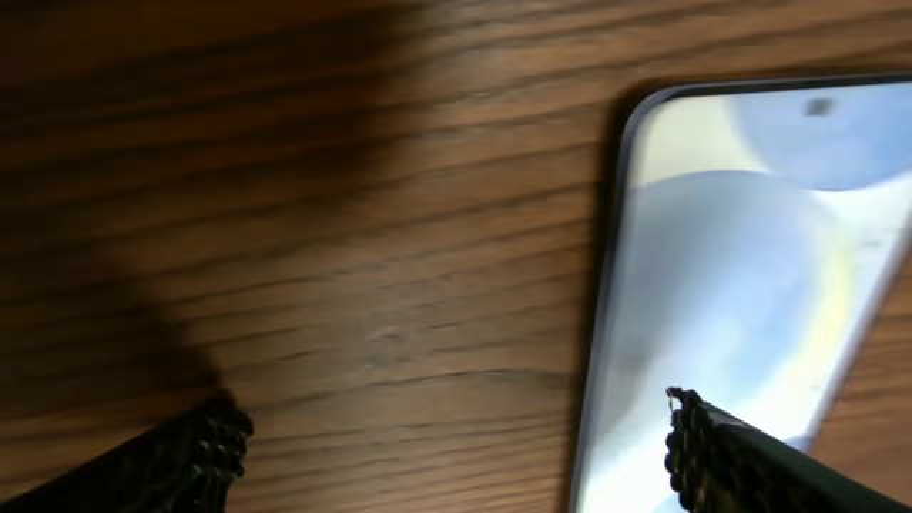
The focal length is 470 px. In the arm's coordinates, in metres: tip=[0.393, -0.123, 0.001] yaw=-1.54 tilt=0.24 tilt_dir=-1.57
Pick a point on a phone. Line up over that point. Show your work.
Phone: pixel (761, 207)
Where the gripper would land: (440, 379)
Error right in the image ≈ 0.068 m
Error up in the image ≈ 0.040 m
Image right, in the arm's axes = (cos(yaw), sin(yaw)) = (cos(-1.54), sin(-1.54)) = (0.031, -1.000)
Image up, in the arm's axes = (-sin(yaw), cos(yaw)) = (1.000, 0.031)
Move = error right * image right + error up * image up = 0.068 * (0.031, -1.000) + 0.040 * (1.000, 0.031) = (0.042, -0.067) m
Goal = tip + move = (0.393, -0.123) + (0.042, -0.067) = (0.435, -0.190) m
Length of the move = sqrt(0.042^2 + (-0.067)^2) = 0.079 m
Lined up before moving (within 0.02 m)? 0.079 >= 0.02, so no
